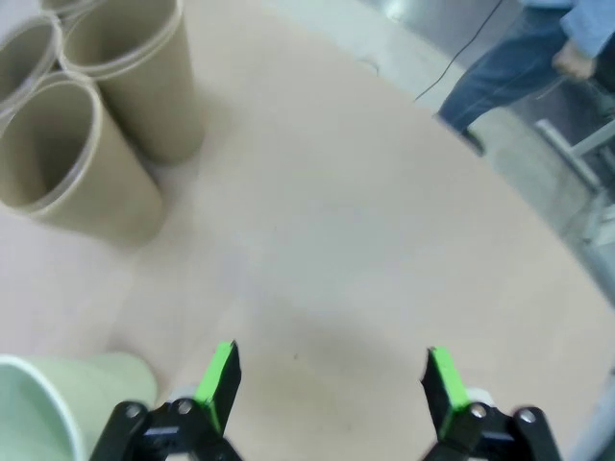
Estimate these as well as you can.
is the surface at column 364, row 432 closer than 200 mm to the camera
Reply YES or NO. NO
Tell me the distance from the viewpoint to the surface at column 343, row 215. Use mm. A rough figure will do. 318 mm
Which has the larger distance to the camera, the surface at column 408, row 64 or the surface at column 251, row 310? the surface at column 408, row 64
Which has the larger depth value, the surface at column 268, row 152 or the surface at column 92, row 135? the surface at column 268, row 152
